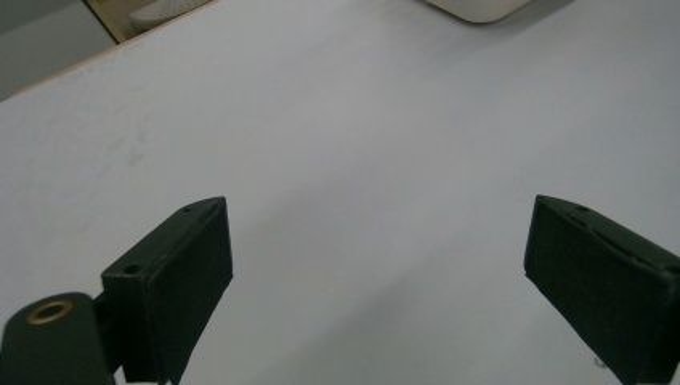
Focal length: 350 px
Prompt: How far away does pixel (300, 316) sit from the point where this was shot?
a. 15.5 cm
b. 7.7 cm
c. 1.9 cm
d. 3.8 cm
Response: a

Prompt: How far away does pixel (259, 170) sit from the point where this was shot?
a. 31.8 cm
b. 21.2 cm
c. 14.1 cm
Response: b

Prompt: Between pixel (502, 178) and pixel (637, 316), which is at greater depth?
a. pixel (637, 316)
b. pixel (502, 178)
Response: b

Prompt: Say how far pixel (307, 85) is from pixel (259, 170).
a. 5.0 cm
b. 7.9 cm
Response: b

